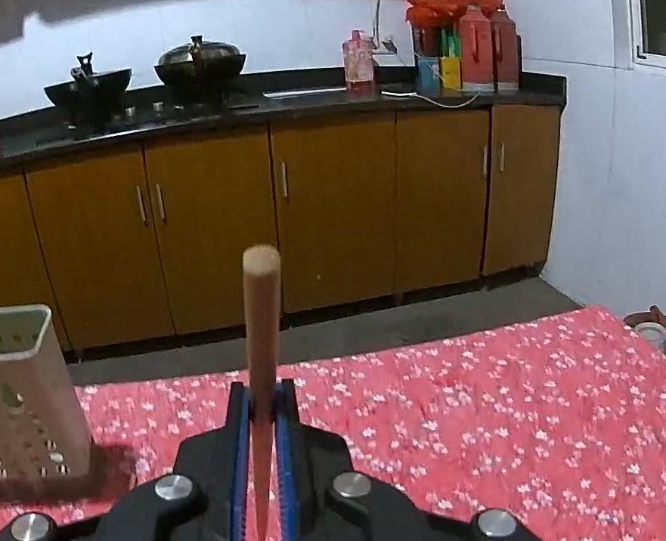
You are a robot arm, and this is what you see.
Could you estimate how much farther the spot at pixel <267, 32> is from the camera than the spot at pixel <626, 478>? [cm] 143.4 centimetres
Say whether the spot at pixel <475, 416> sits closer to the lens than the spot at pixel <53, 362> does. No
Can you tell how far the spot at pixel <204, 119> is from the camera? [cm] 129.8 centimetres
What's the depth to the spot at pixel <602, 10>? [cm] 129.1 centimetres
Measure the spot at pixel <267, 32> to the spot at pixel <204, 119>, straight line. [cm] 70.3 centimetres
Distance from camera to the spot at pixel <407, 522>: does it exceed 3 centimetres? Yes
How far is it from the spot at pixel <626, 478> over to the spot at pixel <475, 416>? [cm] 15.6 centimetres
